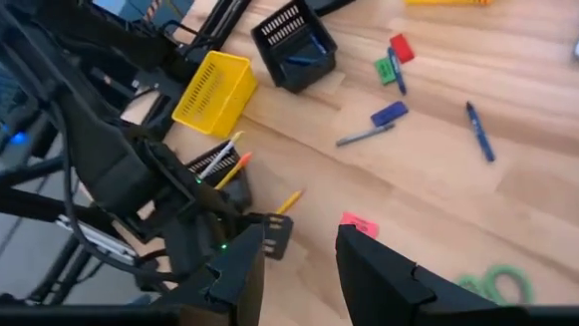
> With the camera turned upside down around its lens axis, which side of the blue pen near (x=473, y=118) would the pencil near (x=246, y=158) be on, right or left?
right
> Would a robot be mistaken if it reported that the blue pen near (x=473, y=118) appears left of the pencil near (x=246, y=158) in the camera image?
yes
